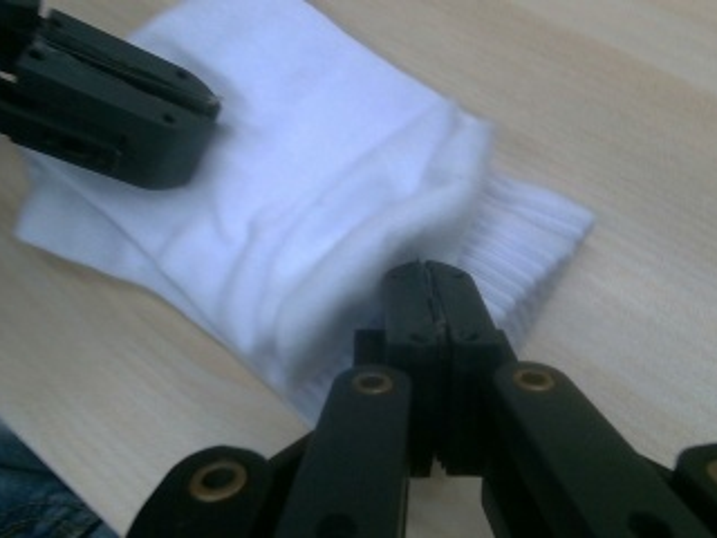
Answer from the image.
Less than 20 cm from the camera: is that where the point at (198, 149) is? yes
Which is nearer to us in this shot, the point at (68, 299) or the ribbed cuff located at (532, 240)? the ribbed cuff located at (532, 240)
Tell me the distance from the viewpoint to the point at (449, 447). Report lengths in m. about 0.076 m
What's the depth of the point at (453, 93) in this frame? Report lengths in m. about 0.147 m
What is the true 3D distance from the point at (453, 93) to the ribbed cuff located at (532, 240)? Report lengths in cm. about 5.9 cm
